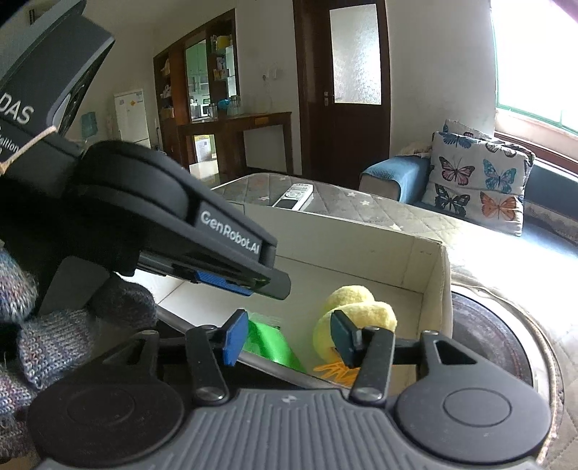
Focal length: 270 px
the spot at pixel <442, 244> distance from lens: 0.24m
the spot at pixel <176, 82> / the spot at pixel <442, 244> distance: 4.62m
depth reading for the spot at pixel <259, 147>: 2.67m
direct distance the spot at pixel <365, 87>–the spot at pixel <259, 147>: 1.26m
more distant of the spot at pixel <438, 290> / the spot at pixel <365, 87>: the spot at pixel <365, 87>
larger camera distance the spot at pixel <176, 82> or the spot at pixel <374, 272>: the spot at pixel <176, 82>
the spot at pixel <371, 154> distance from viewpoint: 2.11m
